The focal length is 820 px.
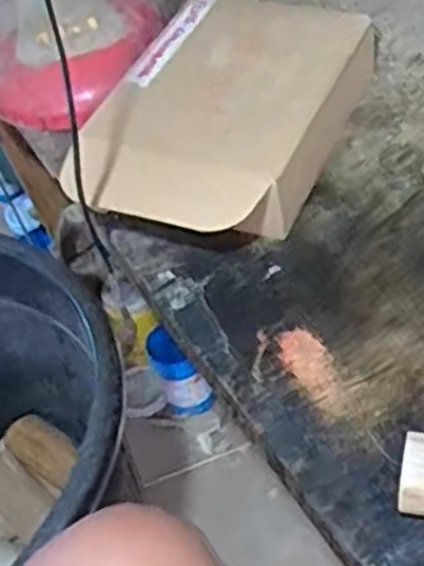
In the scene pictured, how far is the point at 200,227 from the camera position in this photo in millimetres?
694

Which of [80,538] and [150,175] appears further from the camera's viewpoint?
[150,175]

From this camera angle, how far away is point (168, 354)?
1.222 meters

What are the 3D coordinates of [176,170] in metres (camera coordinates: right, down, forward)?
(-0.029, -0.098, 0.733)

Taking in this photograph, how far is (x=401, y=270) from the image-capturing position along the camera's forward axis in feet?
2.335

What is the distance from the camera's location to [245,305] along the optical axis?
0.711 metres

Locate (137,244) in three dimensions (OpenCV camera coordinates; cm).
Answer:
(-6.7, -3.5, 78.4)

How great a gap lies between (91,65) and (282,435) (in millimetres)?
498

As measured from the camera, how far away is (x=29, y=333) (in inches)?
35.83

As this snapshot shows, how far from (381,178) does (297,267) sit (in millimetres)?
142

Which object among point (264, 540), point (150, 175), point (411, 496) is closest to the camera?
point (411, 496)

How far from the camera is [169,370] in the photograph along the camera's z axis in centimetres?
118.7

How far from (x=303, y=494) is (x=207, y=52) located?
1.528 ft

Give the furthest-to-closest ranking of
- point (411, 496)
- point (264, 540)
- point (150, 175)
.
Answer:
point (264, 540)
point (150, 175)
point (411, 496)

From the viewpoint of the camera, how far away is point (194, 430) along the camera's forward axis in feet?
4.169

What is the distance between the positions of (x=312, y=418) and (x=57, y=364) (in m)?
0.400

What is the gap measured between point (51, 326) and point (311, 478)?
39.0 cm

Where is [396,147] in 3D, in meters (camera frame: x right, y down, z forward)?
(0.187, -0.137, 0.821)

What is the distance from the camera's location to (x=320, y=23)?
0.852 m

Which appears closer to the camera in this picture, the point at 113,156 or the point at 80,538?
the point at 80,538

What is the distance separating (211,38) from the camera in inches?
34.02

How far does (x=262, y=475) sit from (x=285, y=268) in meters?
0.547

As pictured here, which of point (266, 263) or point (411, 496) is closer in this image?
point (411, 496)
